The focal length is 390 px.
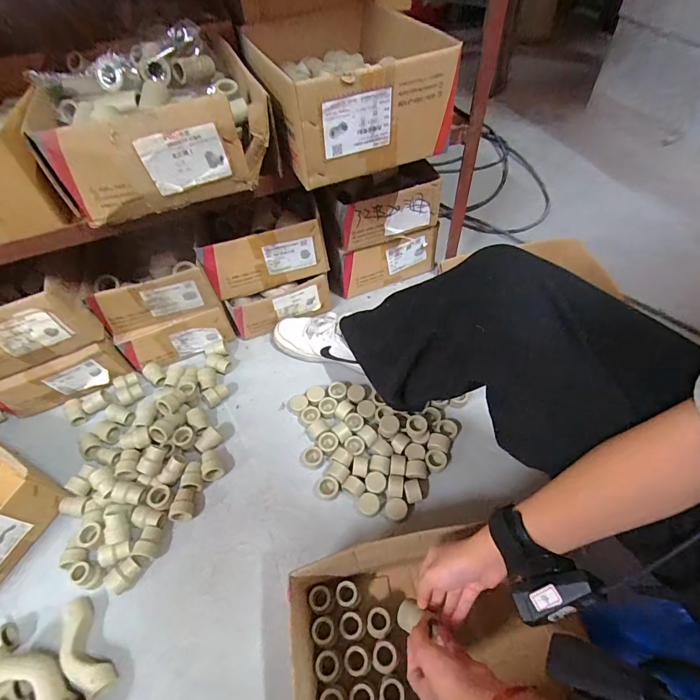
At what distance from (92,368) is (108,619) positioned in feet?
1.283

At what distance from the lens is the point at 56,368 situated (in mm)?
663

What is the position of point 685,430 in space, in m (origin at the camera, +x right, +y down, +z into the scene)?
(0.221, 0.053, 0.260)

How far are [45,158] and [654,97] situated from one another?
117.7 centimetres

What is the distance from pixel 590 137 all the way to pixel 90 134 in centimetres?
112.4

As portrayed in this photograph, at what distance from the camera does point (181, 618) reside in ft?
1.757

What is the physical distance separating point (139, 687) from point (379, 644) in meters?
0.310

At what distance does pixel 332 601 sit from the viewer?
1.681ft

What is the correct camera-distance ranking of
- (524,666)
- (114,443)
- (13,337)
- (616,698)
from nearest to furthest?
(616,698)
(524,666)
(13,337)
(114,443)

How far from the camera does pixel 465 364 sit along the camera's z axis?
454 mm

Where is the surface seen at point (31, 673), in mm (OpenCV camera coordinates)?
(-379, 385, 470)

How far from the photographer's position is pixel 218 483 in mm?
631

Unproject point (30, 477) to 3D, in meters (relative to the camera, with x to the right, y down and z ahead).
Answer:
(-0.453, 0.180, 0.559)

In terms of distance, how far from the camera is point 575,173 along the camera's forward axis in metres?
1.015

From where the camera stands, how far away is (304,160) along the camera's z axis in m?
0.487

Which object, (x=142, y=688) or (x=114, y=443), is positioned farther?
(x=114, y=443)

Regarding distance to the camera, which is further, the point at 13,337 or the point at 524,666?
the point at 13,337

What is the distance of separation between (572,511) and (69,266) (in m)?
0.872

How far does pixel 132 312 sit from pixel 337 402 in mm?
384

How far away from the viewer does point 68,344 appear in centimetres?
63.9

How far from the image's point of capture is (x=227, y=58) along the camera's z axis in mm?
555

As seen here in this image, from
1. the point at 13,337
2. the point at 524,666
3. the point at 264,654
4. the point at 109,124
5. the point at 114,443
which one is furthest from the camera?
the point at 114,443

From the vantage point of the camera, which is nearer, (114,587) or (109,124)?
(109,124)
